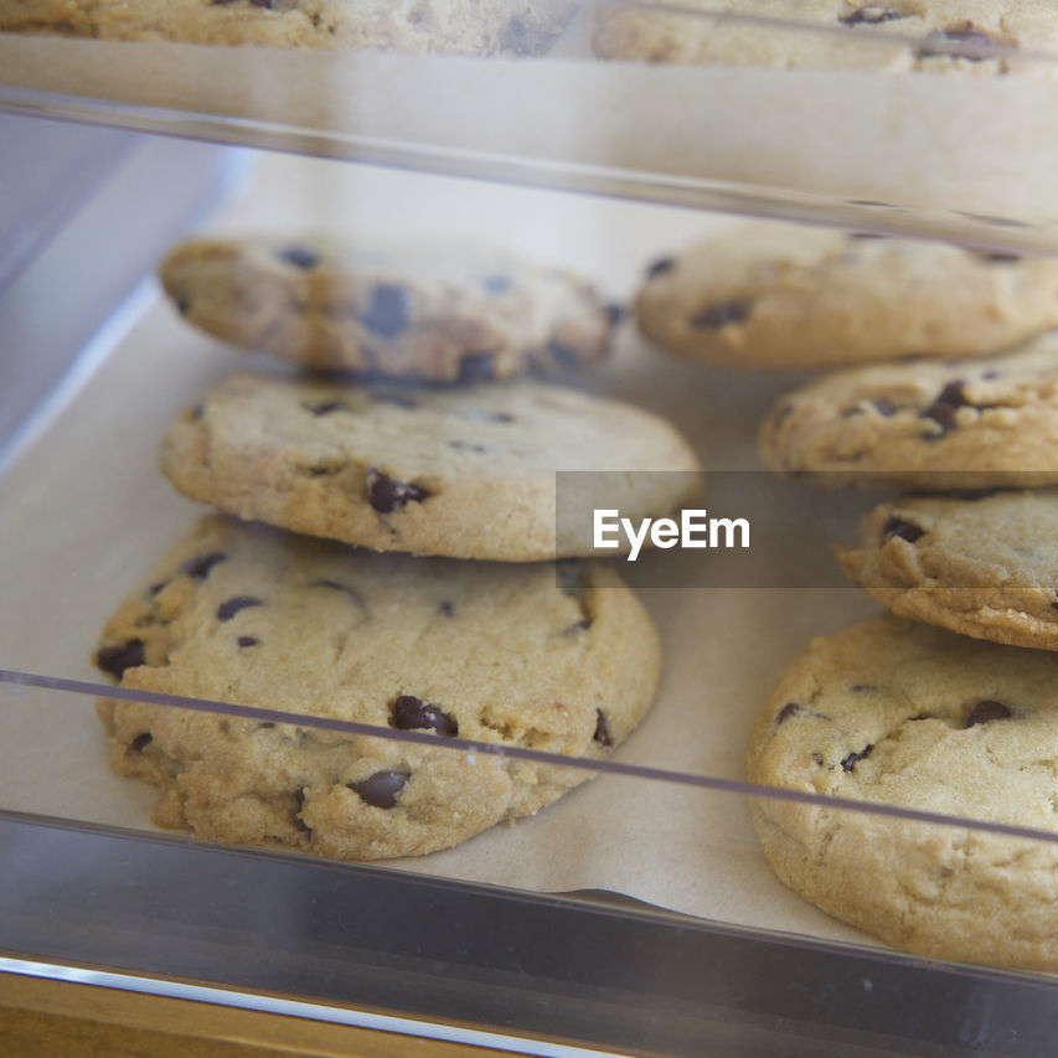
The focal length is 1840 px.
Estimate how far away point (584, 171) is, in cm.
28.7
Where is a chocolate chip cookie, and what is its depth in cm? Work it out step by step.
Location: (370, 677)
Opposite edges: (103, 701), (656, 677)
Span in the image = √((656 − 103)² + (701 − 677)²) = 554 px
Actual span ≈ 9.9 cm
Distance = focal length × actual span / span in the image = 1840 × 9.9 / 554 = 32.9 cm
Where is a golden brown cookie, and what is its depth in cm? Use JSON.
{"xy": [1012, 775], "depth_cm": 30.7}
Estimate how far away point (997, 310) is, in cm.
40.3
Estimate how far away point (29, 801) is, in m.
0.316
